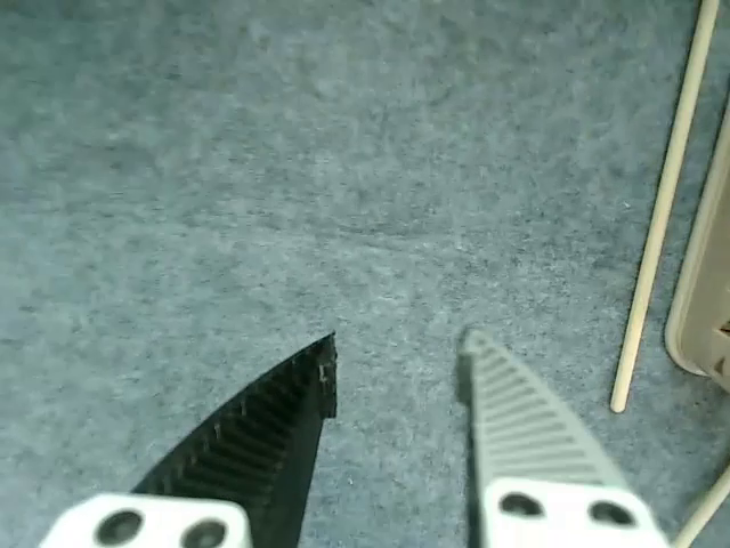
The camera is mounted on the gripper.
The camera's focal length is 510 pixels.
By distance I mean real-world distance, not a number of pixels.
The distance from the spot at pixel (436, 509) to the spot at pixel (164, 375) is 14 cm.
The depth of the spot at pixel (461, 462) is 24 cm.
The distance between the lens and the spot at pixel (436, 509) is 24 cm.
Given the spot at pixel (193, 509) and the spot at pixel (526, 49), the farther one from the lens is the spot at pixel (526, 49).
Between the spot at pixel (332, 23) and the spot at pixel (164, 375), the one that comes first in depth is the spot at pixel (332, 23).
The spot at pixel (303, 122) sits 21 cm from the camera.
